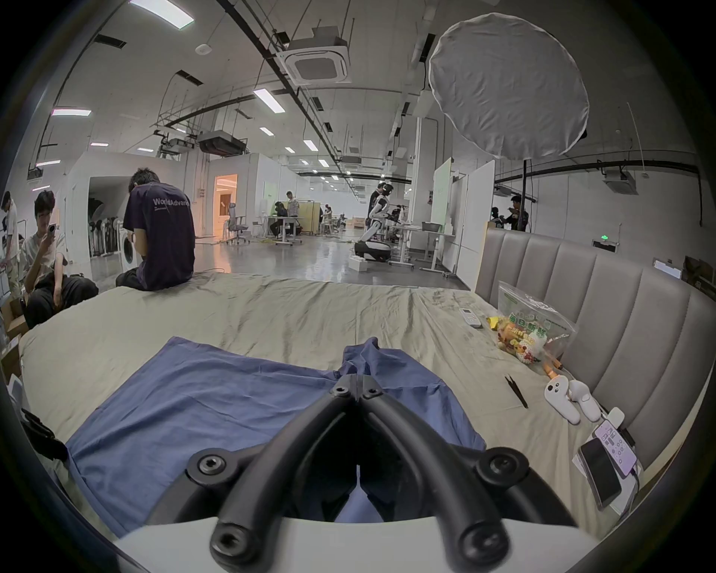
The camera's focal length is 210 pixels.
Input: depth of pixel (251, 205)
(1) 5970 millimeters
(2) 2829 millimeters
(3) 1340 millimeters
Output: 1
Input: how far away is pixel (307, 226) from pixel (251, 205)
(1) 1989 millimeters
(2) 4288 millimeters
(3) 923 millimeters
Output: 1
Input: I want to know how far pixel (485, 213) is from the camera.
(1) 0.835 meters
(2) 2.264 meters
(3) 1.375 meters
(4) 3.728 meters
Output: 2
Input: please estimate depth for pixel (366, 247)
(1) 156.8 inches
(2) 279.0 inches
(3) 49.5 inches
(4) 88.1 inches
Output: 1
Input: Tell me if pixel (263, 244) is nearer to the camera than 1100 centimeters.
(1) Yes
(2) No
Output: 1
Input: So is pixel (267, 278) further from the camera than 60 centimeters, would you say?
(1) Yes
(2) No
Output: 1
